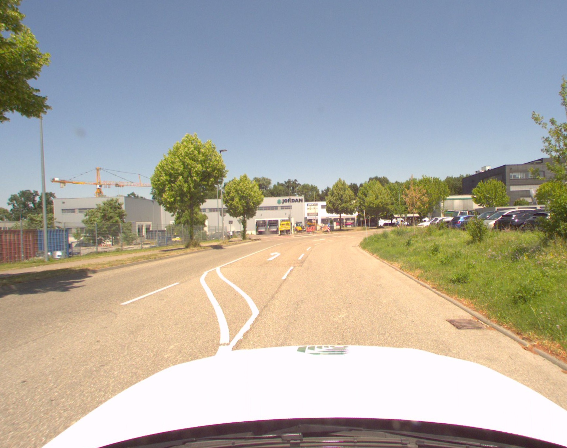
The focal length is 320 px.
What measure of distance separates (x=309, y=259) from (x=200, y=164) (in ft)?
33.9

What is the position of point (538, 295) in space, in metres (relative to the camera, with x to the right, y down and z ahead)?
(4.28, 1.18, 4.83)

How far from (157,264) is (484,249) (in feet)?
44.3

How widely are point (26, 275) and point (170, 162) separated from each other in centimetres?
1067

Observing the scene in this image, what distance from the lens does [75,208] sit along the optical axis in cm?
8606

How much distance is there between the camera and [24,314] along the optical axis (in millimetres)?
6370

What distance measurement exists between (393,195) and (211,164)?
58.0 metres

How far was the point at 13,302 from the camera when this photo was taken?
7.42m

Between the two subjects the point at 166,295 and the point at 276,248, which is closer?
the point at 166,295

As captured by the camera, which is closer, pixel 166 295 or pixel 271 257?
pixel 166 295

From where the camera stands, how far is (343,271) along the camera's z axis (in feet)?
34.2

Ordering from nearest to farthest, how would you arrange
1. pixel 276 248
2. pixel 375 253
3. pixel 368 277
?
pixel 368 277, pixel 375 253, pixel 276 248

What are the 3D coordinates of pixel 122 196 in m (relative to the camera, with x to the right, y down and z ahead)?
(-39.95, -6.75, 84.53)

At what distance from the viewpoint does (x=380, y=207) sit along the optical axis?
197 feet

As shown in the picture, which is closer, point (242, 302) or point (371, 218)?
point (242, 302)

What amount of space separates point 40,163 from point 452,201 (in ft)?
259

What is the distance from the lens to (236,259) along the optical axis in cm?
1559

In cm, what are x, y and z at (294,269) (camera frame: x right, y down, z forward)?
(47, 164, 1165)

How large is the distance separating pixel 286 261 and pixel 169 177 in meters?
10.8

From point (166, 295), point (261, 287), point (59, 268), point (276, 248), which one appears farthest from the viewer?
point (276, 248)

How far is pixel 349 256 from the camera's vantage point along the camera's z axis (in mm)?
16066

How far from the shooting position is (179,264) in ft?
46.8

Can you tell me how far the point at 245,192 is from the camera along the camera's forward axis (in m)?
35.2
